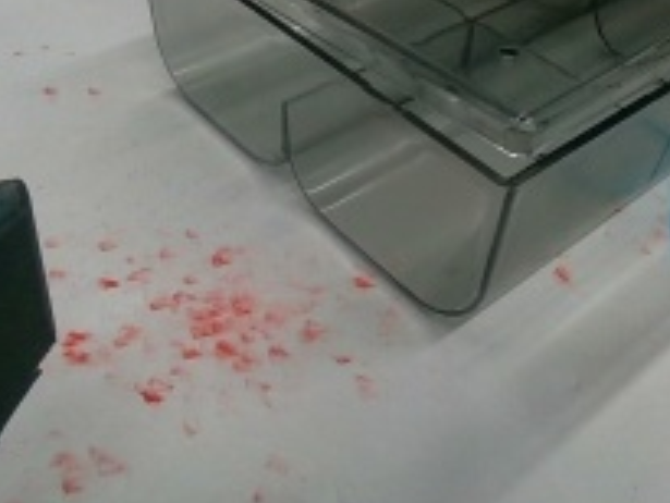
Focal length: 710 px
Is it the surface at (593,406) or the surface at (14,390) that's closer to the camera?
the surface at (14,390)
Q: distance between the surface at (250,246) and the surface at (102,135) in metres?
roughly 0.058m
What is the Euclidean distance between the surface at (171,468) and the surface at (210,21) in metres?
roughly 0.102m
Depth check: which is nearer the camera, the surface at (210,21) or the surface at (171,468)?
the surface at (171,468)
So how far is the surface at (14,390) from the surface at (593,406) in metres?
roughly 0.106m
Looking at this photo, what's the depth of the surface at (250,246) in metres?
roughly 0.165m
